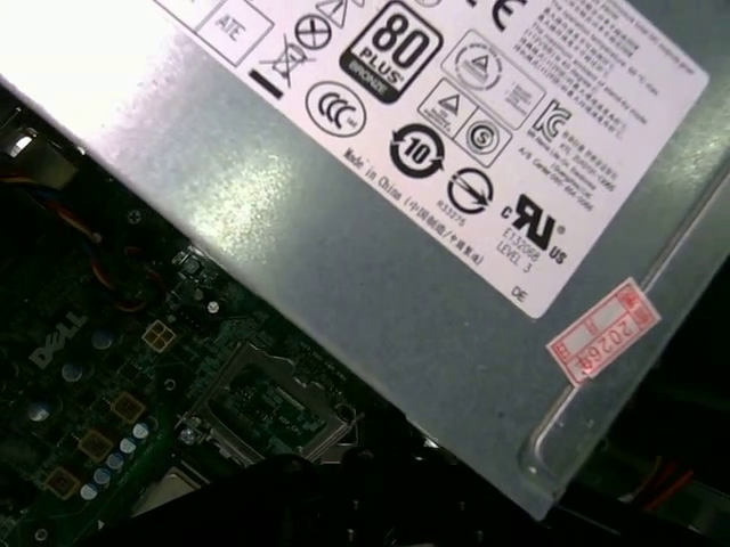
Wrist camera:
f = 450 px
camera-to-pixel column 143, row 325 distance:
18.5 centimetres
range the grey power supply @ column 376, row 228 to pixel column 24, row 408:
19.3 centimetres
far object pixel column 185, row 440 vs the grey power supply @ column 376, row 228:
Pixel column 185, row 440
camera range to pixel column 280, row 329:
19.2 centimetres
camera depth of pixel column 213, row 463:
18.4 centimetres
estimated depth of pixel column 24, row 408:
17.8 centimetres
